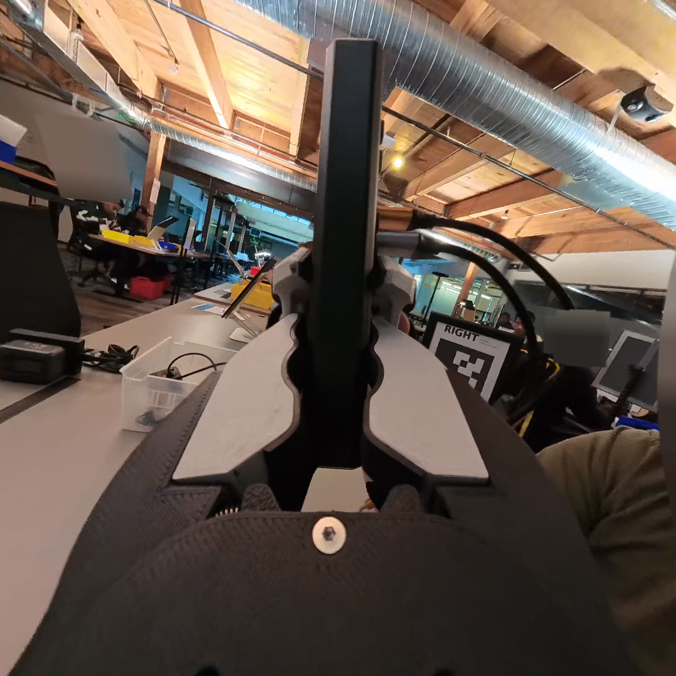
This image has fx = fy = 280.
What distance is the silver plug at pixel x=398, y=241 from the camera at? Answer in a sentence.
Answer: The picture puts the silver plug at pixel x=398, y=241 at a depth of 12.5 cm.
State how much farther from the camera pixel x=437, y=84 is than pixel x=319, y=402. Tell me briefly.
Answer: Depth-wise, pixel x=437, y=84 exceeds pixel x=319, y=402 by 198.3 cm.
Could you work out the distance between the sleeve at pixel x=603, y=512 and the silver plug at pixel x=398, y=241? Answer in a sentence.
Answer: The actual distance between the sleeve at pixel x=603, y=512 and the silver plug at pixel x=398, y=241 is close to 40.2 cm.
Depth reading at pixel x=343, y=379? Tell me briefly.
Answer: Pixel x=343, y=379 appears at a camera distance of 10.5 cm.
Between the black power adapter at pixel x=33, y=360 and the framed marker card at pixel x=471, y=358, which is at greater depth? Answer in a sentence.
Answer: Of the pair the black power adapter at pixel x=33, y=360 and the framed marker card at pixel x=471, y=358, the one farther out is the framed marker card.
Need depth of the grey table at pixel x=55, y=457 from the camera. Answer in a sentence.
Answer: The picture puts the grey table at pixel x=55, y=457 at a depth of 36.0 cm.
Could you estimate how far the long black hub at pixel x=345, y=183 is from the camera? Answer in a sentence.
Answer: The depth of the long black hub at pixel x=345, y=183 is 10.2 cm.
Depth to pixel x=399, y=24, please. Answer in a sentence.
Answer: The estimated depth of pixel x=399, y=24 from the camera is 181.7 cm.
